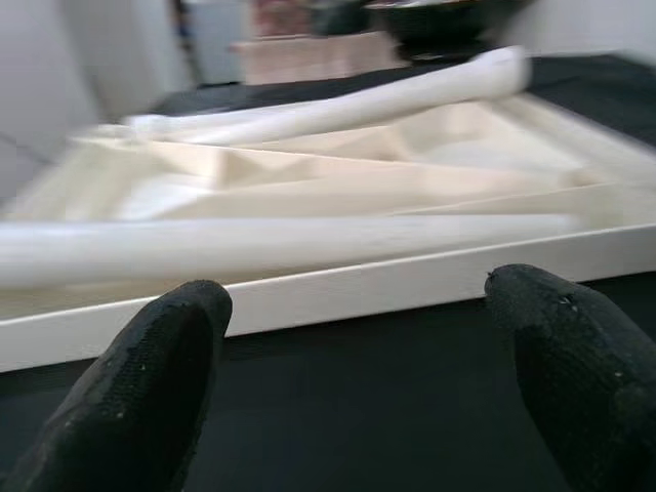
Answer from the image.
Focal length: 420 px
Prompt: Depth check: which is nearer the camera, the surface at (441,292) or the surface at (558,296)?
Response: The surface at (558,296) sits closer.

Prompt: the depth at the surface at (567,17)?
Response: Approximately 90.3 cm.

Prompt: what is distance of the surface at (545,380) to the camera
Response: About 7.5 cm.

Prompt: Which has the larger distance to the camera, the surface at (597,233) or the surface at (331,326)?
Response: The surface at (331,326) is farther.

Prompt: how far the surface at (545,380) from the surface at (441,292)
Response: ~12.1 cm

